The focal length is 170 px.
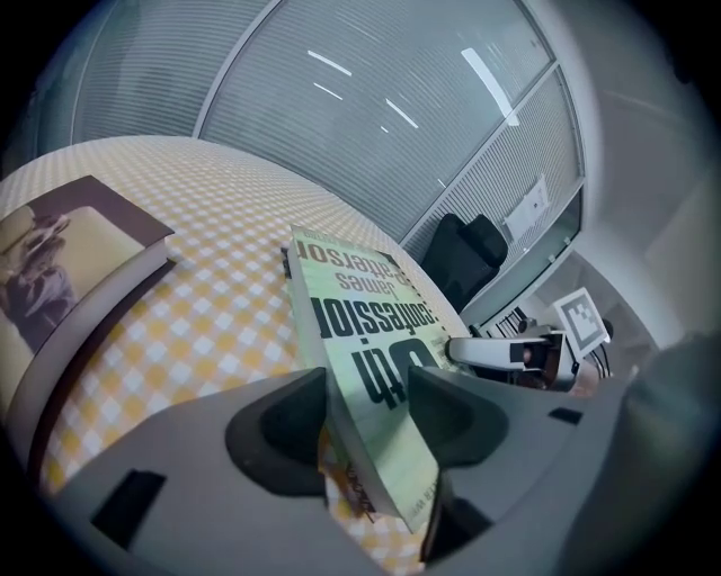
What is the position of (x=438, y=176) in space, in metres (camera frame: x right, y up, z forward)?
(0.365, 0.535, 0.688)

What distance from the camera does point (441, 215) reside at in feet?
2.71

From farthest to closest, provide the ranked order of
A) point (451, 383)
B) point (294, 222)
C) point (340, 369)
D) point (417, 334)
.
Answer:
point (294, 222) > point (417, 334) > point (340, 369) > point (451, 383)

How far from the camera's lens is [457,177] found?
0.69 meters

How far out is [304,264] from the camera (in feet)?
0.43

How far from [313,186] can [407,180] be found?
0.43 metres

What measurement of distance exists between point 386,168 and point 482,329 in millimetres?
2350

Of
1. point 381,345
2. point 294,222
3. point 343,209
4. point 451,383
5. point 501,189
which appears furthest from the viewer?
point 501,189

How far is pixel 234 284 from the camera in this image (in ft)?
0.39

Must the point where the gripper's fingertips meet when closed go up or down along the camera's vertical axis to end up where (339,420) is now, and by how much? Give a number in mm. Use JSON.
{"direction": "down", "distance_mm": 18}

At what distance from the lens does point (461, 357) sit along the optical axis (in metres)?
0.15

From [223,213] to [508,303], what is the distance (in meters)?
2.71

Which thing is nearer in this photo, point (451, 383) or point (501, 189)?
point (451, 383)

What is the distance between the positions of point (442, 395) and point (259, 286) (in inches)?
5.84

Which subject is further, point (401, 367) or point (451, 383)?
point (401, 367)

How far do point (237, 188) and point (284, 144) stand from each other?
1.586ft

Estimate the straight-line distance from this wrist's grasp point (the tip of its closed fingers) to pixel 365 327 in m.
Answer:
0.03

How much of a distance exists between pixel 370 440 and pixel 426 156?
2.967 ft

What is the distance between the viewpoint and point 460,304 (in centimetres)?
98.1

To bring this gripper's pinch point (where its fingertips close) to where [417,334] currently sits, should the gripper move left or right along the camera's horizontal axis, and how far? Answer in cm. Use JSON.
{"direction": "right", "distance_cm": 4.6}

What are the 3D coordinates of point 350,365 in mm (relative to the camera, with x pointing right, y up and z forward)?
(-7, -47, 97)

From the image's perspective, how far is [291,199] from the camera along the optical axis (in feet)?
1.01

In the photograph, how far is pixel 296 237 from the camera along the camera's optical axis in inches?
5.90

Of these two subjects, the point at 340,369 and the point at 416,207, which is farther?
the point at 416,207

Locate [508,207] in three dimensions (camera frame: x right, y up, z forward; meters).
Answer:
(0.952, 0.525, 0.846)

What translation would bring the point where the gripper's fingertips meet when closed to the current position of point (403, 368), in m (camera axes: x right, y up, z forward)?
(0.024, -0.008, 0.011)

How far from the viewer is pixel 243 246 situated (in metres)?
0.15
